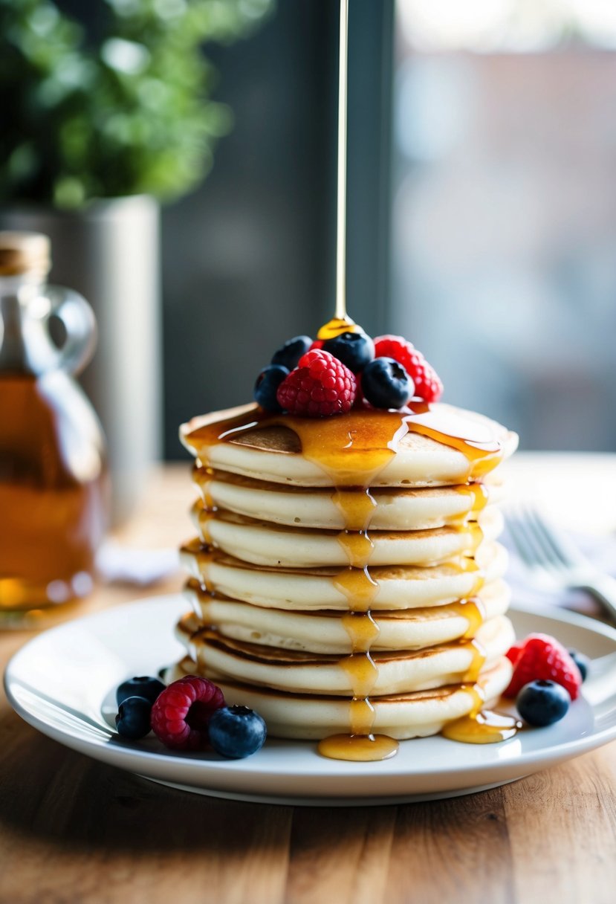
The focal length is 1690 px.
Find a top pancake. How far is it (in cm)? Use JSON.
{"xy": [351, 447], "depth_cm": 50.9}
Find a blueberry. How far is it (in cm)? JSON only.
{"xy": [237, 731], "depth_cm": 49.4}
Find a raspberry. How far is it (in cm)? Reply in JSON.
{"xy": [318, 387], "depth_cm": 52.3}
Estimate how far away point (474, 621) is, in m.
0.528
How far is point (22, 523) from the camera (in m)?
0.665
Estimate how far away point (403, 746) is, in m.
0.511
